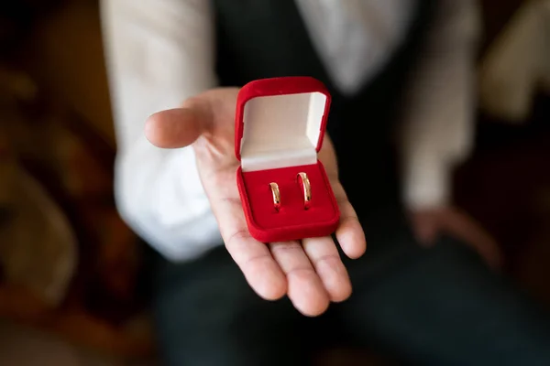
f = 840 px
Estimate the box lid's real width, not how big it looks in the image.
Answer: 0.056 m
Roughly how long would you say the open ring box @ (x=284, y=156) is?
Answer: 0.088 m
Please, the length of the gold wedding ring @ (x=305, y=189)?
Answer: 0.019 m
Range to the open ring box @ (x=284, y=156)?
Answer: 0.462 m
